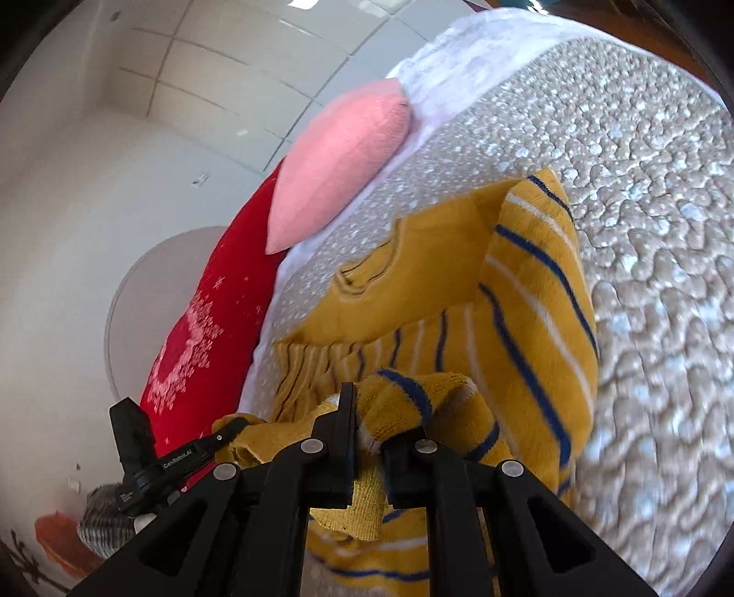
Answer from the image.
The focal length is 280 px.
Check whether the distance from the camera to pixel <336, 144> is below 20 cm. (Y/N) N
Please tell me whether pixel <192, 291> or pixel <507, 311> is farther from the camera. pixel <192, 291>
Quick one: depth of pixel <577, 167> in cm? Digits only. 14.3
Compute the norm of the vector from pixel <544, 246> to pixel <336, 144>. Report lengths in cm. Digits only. 37.6
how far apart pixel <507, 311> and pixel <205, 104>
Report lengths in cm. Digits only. 243.4
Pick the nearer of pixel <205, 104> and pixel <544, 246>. pixel <544, 246>
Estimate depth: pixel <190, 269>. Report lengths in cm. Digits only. 147.4
